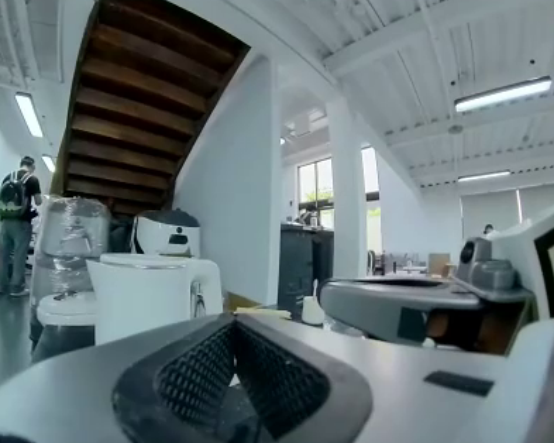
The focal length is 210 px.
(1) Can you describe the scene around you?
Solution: You are in a bright indoor space with white walls, a white ceiling and long ceiling lights. The underside of a brown staircase rises at the upper left, and a person with a backpack stands at the far left. White and grey machines or appliances are nearby, and there are windows in the background.
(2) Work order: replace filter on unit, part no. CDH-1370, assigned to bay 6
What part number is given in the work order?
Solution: CDH-1370
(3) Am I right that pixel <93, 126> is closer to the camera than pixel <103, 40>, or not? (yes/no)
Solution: No
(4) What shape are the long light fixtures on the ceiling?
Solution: Long, thin rectangles
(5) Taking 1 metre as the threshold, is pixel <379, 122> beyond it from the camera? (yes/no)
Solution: Yes
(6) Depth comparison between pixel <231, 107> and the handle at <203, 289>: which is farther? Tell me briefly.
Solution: Measured from the camera, the farther of pixel <231, 107> and the handle at <203, 289> is pixel <231, 107>.
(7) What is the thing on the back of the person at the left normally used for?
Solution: Carrying belongings
